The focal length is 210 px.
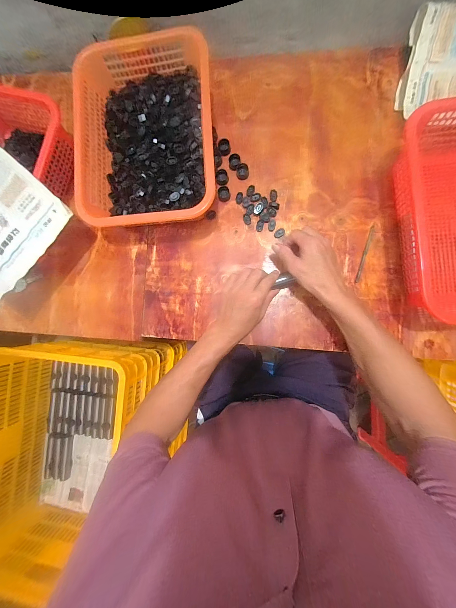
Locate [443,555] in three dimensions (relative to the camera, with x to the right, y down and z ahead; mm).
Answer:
(177, 206, 175)

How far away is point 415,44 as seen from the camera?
1.221ft

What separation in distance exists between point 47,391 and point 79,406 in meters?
0.130

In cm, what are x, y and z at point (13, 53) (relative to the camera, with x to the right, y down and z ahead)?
(-47.0, -55.0, 46.9)

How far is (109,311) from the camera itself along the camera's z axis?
0.463 m

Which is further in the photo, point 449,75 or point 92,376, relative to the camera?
point 92,376

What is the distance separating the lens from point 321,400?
1.621ft

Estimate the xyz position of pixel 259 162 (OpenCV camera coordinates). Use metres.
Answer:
(0.064, -0.293, 0.443)

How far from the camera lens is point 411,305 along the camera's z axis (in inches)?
15.66

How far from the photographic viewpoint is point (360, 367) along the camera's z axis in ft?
1.132

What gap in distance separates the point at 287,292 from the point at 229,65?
0.494 metres

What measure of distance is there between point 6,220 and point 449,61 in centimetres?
83.1

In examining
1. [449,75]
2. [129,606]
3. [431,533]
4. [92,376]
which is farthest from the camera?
[92,376]

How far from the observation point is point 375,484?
0.234 metres

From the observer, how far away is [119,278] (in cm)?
46.6

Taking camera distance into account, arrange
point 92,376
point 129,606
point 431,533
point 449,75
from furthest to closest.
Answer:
point 92,376, point 449,75, point 431,533, point 129,606

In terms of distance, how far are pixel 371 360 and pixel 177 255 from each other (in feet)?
1.305

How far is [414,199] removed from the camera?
1.060 feet

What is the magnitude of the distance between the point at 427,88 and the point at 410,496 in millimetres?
635

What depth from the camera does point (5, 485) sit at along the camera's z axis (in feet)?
2.094

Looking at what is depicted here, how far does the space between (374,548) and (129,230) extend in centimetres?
56.7

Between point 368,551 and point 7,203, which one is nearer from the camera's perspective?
point 368,551
